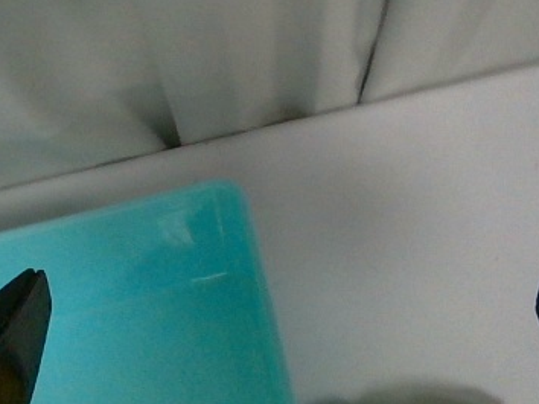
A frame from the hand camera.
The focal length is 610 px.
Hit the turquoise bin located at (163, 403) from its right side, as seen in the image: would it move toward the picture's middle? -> no
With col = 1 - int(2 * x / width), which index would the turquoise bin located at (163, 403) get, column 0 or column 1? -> column 1
